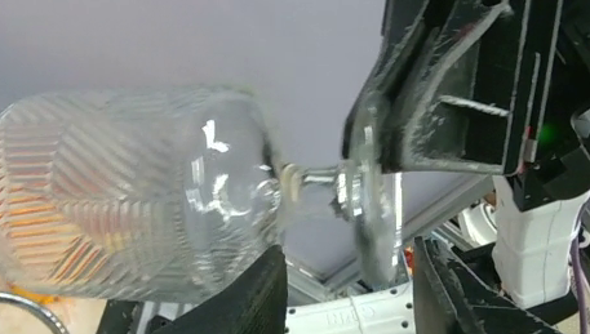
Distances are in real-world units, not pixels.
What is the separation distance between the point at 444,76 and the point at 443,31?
0.015 m

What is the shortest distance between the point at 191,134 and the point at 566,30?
0.223m

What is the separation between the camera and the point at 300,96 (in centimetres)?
71.3

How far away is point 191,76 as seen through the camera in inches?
27.72

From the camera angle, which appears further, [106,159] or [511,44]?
[511,44]

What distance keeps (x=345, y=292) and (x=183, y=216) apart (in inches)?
30.19

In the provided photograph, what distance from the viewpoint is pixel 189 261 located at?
15.9cm

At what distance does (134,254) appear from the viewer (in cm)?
16.5

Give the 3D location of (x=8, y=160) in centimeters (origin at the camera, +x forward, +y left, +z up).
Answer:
(17.2, 8.3, 0.2)

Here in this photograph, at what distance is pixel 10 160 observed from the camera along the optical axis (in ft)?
0.562

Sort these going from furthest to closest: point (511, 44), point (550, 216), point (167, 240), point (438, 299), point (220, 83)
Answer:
point (220, 83), point (550, 216), point (511, 44), point (167, 240), point (438, 299)

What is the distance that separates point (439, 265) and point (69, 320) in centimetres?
54.4

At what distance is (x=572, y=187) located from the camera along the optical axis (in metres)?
0.330

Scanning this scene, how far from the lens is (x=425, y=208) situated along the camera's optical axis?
807 millimetres

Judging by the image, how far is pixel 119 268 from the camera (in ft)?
0.554

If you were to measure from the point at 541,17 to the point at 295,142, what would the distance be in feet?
1.808

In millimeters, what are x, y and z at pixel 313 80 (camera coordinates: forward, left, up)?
(699, -24, 107)

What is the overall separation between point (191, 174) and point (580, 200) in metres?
0.318

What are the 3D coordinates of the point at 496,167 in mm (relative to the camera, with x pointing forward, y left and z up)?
(210, -78, 0)

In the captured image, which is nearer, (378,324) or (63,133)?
(63,133)

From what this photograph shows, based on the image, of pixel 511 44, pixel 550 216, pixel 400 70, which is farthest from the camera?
pixel 550 216

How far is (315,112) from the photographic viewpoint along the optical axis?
0.729 m
